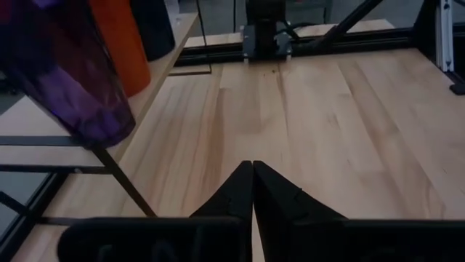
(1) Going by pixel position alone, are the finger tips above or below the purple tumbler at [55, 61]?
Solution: The finger tips appear below the purple tumbler at [55, 61] in the camera image.
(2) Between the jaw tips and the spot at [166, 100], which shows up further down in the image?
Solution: In the image, the jaw tips appear further down.
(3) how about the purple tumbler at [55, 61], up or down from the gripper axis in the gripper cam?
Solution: In the wrist camera frame, the gripper points at the purple tumbler at [55, 61] by going up.
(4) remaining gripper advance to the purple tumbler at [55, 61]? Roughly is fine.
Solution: In the gripper's forward direction, the gap from the tips to the purple tumbler at [55, 61] measures 90 mm.
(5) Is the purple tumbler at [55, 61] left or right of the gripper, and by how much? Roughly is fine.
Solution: The horizontal offset in the image from the tool tip to the purple tumbler at [55, 61] is 148 mm left.
